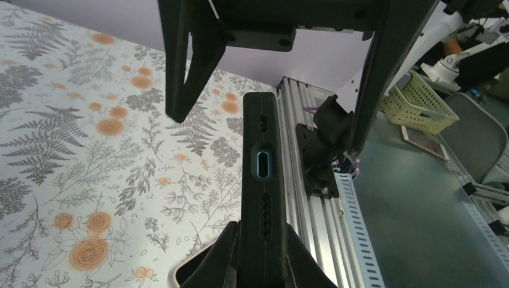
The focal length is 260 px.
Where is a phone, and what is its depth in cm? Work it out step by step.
Position in the image: (414, 136)
Endpoints: (401, 130), (446, 153)
Size in pixels = sqrt((446 - 401)^2 + (153 - 130)^2) = 51 px
True size ≈ 16.3 cm
Distance = focal length * true size / size in pixels = 260 * 16.3 / 51 = 83.1 cm
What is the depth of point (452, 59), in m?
1.189
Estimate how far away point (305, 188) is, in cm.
50.0
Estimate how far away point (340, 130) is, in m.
0.456
